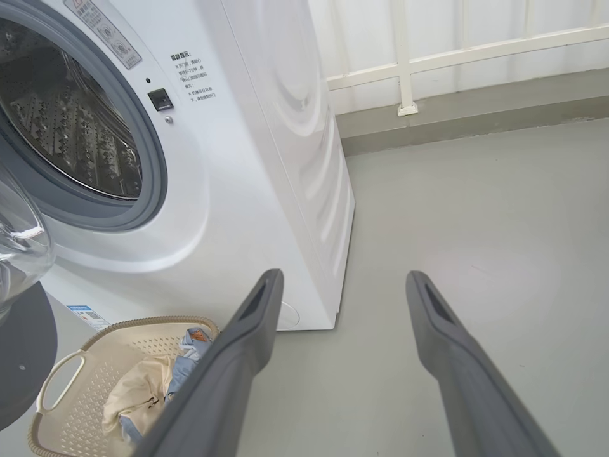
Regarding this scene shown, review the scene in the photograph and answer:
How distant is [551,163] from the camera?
2.368ft

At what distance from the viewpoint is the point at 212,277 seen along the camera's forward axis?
509mm

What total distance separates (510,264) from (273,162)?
0.490 meters

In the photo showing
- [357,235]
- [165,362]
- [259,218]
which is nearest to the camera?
[259,218]

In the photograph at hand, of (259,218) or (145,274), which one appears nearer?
(259,218)

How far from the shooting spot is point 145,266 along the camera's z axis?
52.7cm

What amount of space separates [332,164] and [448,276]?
1.058 feet

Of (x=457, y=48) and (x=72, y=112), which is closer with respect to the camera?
(x=72, y=112)

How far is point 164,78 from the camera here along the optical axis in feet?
1.029

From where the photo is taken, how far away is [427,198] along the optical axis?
772 mm

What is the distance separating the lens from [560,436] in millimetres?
351

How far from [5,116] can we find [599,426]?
90.7 centimetres

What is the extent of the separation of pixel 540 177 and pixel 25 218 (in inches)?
37.99

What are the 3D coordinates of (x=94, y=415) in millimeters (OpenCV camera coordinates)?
(-339, 303, 520)

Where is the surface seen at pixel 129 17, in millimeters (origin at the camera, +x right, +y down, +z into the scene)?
(-155, -187, 280)

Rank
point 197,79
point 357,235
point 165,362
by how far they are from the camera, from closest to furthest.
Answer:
1. point 197,79
2. point 165,362
3. point 357,235

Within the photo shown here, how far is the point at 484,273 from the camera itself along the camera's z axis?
561mm

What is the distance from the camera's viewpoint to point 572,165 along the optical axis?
2.263 ft

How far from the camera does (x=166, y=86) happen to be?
32.0 cm

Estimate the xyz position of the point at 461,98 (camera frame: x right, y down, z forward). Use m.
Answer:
(0.545, -0.455, 1.019)

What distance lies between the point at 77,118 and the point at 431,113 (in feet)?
3.140

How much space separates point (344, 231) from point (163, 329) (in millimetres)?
393

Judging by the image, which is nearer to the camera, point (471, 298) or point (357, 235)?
point (471, 298)
